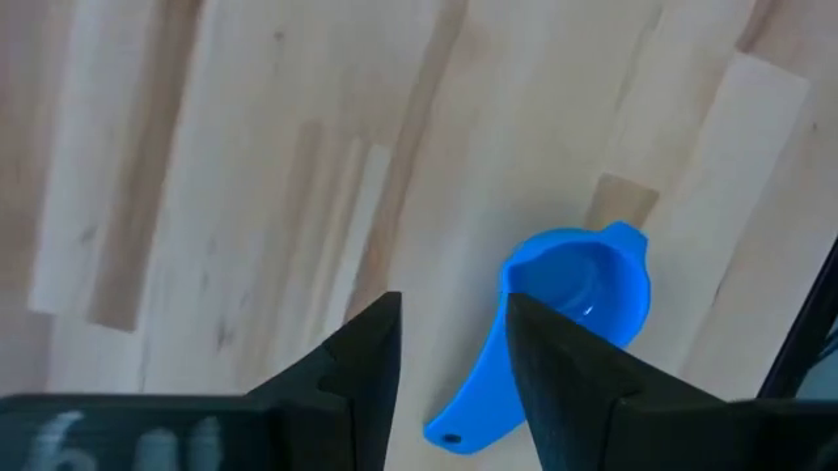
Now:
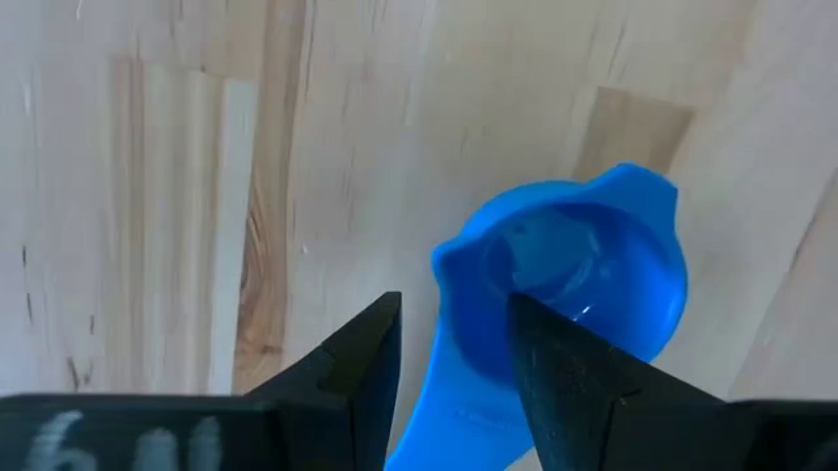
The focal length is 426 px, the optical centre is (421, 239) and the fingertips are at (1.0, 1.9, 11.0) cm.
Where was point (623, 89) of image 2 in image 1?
[618, 175]
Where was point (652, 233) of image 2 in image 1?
[632, 265]
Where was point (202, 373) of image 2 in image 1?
[315, 337]
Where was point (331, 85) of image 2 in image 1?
[439, 153]
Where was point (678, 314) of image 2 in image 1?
[644, 316]
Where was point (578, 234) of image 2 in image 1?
[588, 263]
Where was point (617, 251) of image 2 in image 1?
[609, 275]
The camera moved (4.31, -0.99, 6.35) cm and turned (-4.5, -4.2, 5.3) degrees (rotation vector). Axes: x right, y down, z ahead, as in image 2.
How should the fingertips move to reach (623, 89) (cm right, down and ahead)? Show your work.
In image 1: (618, 175)
Lens distortion: small
Without the rotation = (618, 175) rotated by (4.5, 4.2, -5.3) degrees = (652, 117)
Disparity in x = 652 - 623 = 29 px
Pixels from centre = 652 - 421 = 231 px
Depth = (focal length * move right - pixels from centre * move ahead) / disparity = (426 * 4.31 - 231 * 6.35) / 29 = (1836.06 - 1466.85) / 29 = 369.21 / 29 = 12.7 cm
Right of the camera = (x - centre x) * depth / focal length = (623 - 421) * 12.7 / 426 = 6.0 cm
Down from the camera = (y - centre y) * depth / focal length = (89 - 239) * 12.7 / 426 = -4.5 cm
From the fingertips = (right, down, depth) - fingertips = (6.0, -4.5, 12.7) - (1.0, 1.9, 11.0) = (5.0, -6.4, 1.7) cm
Between the fingers? no
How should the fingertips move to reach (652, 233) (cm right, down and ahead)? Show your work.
In image 1: (632, 265)
Lens distortion: small
Without the rotation = (632, 265) rotated by (4.5, 4.2, -5.3) degrees = (672, 210)
Disparity in y = 210 - 233 = -23 px
Pixels from centre = 210 - 239 = -29 px
Depth = (focal length * move down - pixels from centre * move ahead) / disparity = (426 * (-0.99) - (-29) * 6.35) / (-23) = (-421.74 - (-184.15)) / (-23) = -237.59 / (-23) = 10.3 cm
Right of the camera = (x - centre x) * depth / focal length = (652 - 421) * 10.3 / 426 = 5.6 cm
Down from the camera = (y - centre y) * depth / focal length = (233 - 239) * 10.3 / 426 = -0.1 cm
From the fingertips = (right, down, depth) - fingertips = (5.6, -0.1, 10.3) - (1.0, 1.9, 11.0) = (4.6, -2.0, -0.7) cm
Between the fingers? no
